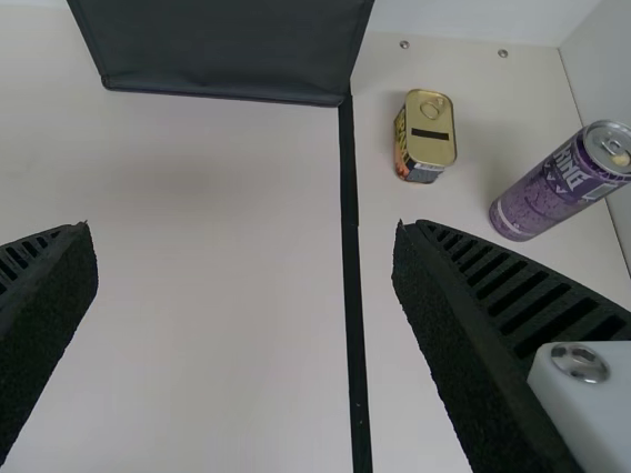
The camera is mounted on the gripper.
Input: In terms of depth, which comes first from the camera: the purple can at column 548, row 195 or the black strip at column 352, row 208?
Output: The purple can, by the look of it.
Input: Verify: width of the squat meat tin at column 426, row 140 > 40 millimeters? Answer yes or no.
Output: yes
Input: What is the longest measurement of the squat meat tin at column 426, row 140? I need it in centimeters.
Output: Probably 10.8 centimeters.
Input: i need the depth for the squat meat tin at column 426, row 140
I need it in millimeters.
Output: Roughly 476 millimeters from the viewpoint.
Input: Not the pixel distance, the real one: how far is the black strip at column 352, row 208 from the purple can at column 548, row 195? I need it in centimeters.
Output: Around 18.8 centimeters.
